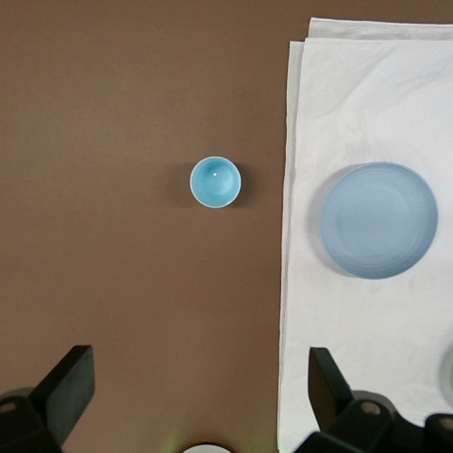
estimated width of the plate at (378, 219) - 0.197 m
